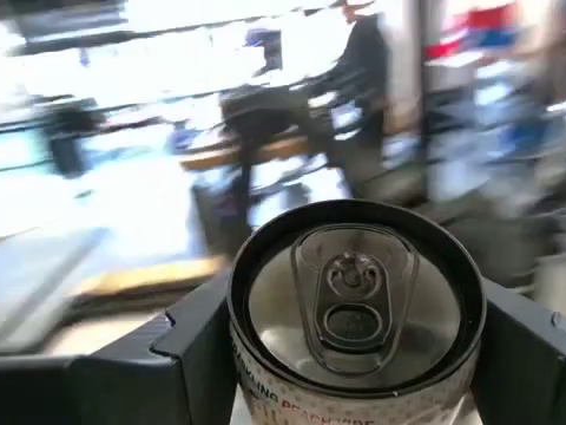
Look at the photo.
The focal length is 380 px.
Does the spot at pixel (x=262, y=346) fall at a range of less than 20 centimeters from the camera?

yes

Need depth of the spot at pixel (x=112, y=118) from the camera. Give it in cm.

335.8 centimeters

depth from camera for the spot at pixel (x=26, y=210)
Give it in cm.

352.8 centimeters

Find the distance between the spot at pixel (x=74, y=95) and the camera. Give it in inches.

132.9 inches

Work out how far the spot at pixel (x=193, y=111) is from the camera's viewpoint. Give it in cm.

331.0 centimeters

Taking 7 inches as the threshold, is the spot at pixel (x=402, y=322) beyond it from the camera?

no

